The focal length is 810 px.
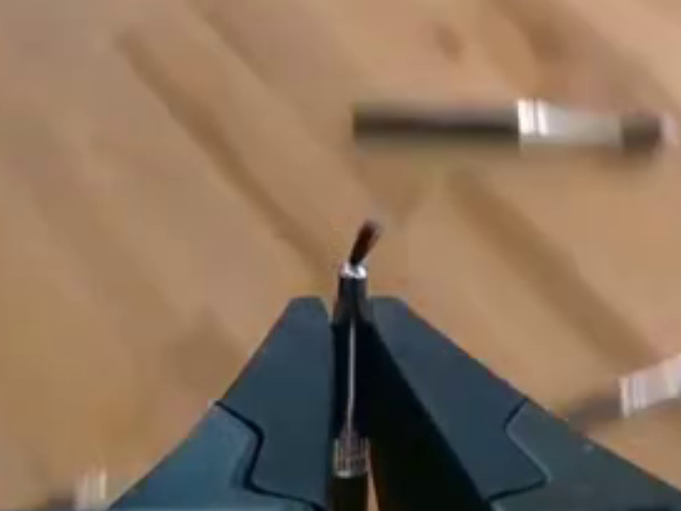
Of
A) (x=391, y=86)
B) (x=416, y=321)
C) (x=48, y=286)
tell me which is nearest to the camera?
(x=416, y=321)

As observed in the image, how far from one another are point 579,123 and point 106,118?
8.56 inches

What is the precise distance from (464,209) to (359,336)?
10.56 inches

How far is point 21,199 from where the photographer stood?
34.4 centimetres

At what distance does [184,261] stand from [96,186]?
5.3 centimetres

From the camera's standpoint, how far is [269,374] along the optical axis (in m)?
0.082

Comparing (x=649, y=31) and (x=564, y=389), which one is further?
(x=649, y=31)

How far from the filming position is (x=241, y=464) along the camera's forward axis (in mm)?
65

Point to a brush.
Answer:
(351, 346)

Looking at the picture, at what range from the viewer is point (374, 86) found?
38.0 centimetres

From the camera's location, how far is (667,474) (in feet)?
1.086

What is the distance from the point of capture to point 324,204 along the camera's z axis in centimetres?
35.7

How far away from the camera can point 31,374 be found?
1.048 feet

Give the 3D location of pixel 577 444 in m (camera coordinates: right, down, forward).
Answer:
(0.020, 0.016, 0.071)

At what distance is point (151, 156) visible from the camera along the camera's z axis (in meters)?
0.357

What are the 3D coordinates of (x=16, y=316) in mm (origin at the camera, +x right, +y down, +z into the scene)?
(-133, 25, 326)

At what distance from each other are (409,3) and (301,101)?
0.256ft

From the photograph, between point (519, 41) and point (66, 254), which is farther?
point (519, 41)
